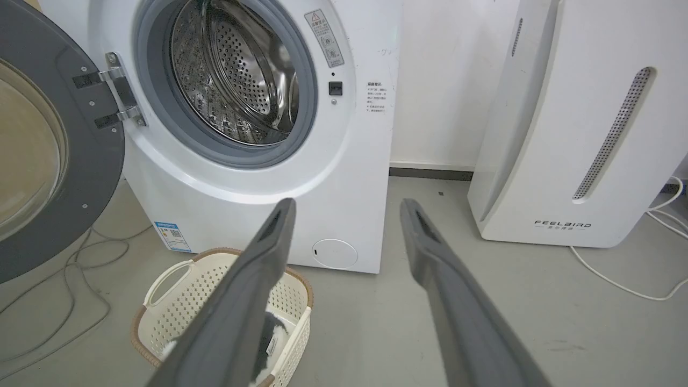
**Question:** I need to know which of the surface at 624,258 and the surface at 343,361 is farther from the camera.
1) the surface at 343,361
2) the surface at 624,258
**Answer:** 2

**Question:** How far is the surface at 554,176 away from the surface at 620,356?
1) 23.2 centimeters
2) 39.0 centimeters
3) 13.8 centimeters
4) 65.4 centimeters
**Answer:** 2

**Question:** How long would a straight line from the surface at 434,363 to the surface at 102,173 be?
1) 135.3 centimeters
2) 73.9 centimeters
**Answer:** 2

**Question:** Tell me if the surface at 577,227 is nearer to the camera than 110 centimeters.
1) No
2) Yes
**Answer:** 2

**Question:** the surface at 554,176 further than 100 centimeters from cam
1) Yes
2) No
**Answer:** 2

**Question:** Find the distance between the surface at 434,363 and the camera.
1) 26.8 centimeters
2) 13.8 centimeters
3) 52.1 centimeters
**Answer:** 3

